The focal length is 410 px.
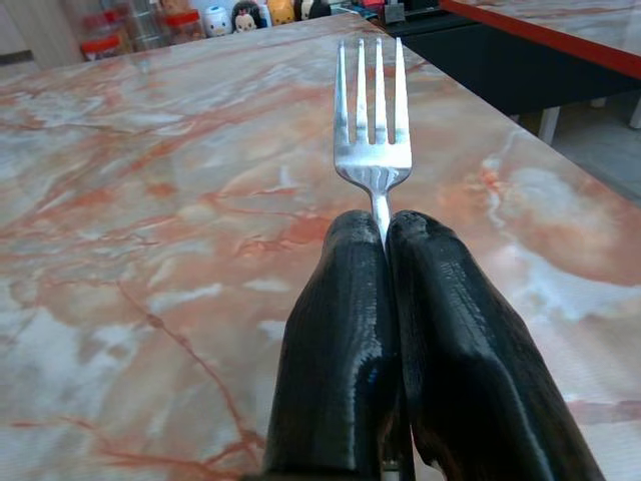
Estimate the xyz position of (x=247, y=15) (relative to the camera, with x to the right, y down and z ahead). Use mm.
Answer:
(-256, -766, 1398)

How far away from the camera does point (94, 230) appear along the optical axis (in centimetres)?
26.9

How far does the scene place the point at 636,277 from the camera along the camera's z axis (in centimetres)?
17.4

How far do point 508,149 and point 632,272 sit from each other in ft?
0.402

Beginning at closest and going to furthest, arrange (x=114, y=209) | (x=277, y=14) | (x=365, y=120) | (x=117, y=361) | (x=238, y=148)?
(x=365, y=120), (x=117, y=361), (x=114, y=209), (x=238, y=148), (x=277, y=14)

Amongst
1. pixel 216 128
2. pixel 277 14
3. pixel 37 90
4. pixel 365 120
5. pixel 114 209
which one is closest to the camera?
pixel 365 120

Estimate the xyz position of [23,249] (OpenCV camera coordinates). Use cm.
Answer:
(-19.6, 0.8, 26.4)

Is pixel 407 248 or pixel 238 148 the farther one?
pixel 238 148

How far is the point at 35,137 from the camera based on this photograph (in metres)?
0.438

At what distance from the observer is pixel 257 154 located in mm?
324

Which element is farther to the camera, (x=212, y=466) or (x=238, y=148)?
(x=238, y=148)

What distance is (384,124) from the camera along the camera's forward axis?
13.3 centimetres

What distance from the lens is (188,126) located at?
0.395 meters

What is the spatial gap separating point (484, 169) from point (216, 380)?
0.201m

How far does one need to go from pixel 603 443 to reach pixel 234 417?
12.2 cm

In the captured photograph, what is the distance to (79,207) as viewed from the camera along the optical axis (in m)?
0.297

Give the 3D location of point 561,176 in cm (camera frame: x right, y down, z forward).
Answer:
(14.3, -3.5, 24.0)

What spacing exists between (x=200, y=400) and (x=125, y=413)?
0.099 feet

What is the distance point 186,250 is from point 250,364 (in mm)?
96

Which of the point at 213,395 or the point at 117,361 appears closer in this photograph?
the point at 213,395

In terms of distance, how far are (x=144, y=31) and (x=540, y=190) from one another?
1.372m

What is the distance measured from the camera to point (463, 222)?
21.9 centimetres

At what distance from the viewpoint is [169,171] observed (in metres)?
0.324
